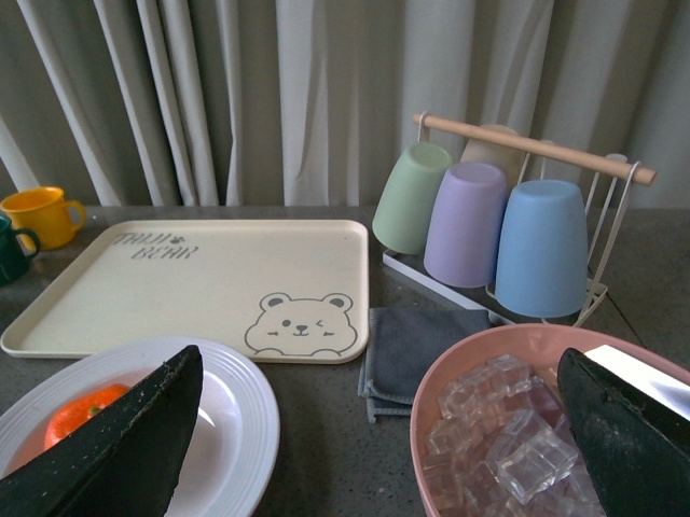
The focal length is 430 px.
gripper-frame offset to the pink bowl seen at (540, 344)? 131 mm to the right, then 132 mm down, then 160 mm forward
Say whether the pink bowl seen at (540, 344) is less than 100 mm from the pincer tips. no
